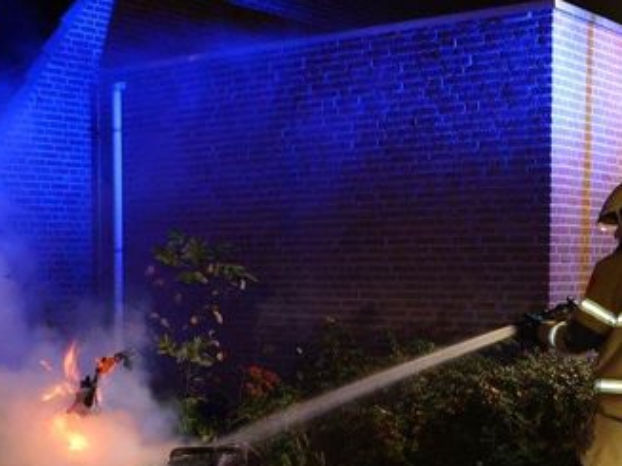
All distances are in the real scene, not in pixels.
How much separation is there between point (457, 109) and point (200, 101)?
248 centimetres

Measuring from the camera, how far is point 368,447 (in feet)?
21.6

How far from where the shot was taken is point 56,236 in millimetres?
9776

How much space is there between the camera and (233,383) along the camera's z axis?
9.28m

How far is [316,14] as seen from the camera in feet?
45.9

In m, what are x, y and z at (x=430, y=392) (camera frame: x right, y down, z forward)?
(0.74, 1.00, 6.65)

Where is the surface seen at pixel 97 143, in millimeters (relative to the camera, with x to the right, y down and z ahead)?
(-2105, -891, 10191)

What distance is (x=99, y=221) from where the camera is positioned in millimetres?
10166

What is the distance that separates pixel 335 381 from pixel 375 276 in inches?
50.7

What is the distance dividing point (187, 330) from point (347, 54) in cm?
290

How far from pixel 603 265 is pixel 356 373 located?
3.07 meters

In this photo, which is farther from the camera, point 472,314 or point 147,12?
point 147,12

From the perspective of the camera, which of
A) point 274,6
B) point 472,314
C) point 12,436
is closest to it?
point 12,436

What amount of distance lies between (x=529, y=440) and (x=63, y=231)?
5.36 m

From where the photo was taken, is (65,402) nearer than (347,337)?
Yes

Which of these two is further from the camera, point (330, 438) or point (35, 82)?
point (35, 82)

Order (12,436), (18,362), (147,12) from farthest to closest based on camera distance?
(147,12) > (18,362) > (12,436)

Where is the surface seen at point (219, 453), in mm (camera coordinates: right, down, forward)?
(-447, 1085, 5077)

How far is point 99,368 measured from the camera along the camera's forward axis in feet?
18.9

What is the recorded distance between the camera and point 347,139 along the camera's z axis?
8995 mm

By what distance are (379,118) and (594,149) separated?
1.71m

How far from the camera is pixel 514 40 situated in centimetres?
832

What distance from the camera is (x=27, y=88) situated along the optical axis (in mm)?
9481
